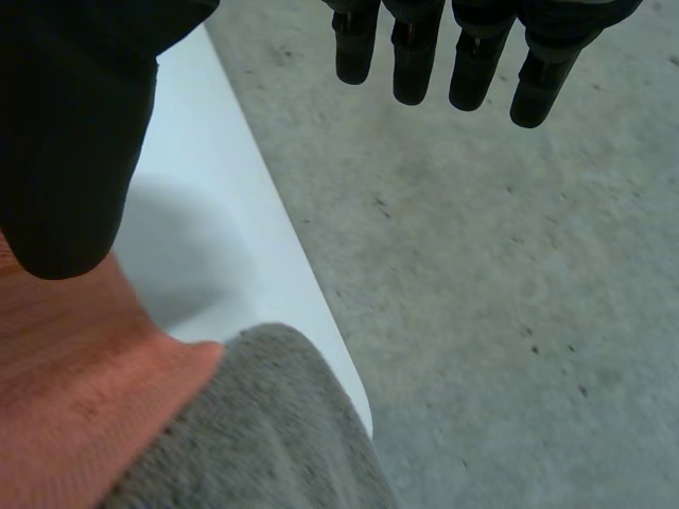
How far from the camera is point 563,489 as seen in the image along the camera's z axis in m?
0.52

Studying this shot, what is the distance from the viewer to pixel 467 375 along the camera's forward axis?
521mm

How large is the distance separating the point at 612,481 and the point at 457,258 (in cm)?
34.1

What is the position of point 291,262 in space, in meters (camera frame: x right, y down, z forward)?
(-0.051, 0.013, 0.480)

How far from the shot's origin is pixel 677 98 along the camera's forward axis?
43.4 cm

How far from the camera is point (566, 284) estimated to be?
484 mm

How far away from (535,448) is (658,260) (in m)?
0.27

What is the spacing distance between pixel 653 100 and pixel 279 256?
0.43m

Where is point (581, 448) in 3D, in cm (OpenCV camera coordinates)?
(30.5, 24.4, 51.2)

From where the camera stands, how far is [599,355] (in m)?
0.49

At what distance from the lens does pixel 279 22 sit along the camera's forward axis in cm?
48.2

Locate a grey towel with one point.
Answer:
(255,435)

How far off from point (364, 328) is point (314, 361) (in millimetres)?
291

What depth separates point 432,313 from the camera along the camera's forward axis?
0.51 meters

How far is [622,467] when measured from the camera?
508 mm
